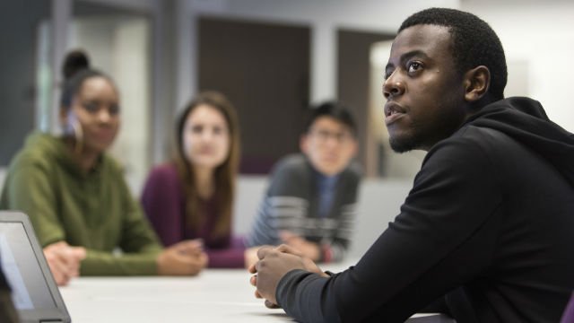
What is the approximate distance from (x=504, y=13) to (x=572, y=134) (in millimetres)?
1262

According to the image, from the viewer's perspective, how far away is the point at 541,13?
243 cm

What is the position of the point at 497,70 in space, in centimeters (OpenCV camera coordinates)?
(34, -15, 127)

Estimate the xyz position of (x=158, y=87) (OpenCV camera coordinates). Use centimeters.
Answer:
(-78, -45, 475)

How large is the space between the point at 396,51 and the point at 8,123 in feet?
10.8

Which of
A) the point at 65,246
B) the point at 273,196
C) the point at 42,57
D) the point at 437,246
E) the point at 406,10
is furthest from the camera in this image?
the point at 406,10

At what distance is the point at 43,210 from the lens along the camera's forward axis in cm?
230

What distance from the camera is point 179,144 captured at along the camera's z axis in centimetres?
321

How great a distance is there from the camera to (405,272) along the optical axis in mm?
1074

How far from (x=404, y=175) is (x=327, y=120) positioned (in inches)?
69.4

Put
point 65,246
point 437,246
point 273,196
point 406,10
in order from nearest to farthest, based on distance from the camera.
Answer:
1. point 437,246
2. point 65,246
3. point 273,196
4. point 406,10

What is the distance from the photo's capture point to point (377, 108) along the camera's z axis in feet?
16.8

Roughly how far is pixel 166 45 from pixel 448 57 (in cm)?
370

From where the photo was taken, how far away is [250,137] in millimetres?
4934

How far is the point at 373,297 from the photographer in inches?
42.6

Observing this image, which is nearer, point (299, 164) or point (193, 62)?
point (299, 164)

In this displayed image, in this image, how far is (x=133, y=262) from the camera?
236 centimetres

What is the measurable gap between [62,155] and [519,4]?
4.97 feet

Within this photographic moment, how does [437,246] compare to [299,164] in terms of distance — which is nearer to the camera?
[437,246]

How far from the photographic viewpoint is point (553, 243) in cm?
113

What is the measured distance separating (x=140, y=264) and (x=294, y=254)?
111cm

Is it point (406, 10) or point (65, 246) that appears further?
point (406, 10)

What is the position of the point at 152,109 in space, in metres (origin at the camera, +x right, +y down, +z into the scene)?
(-0.82, -0.31, 4.76)
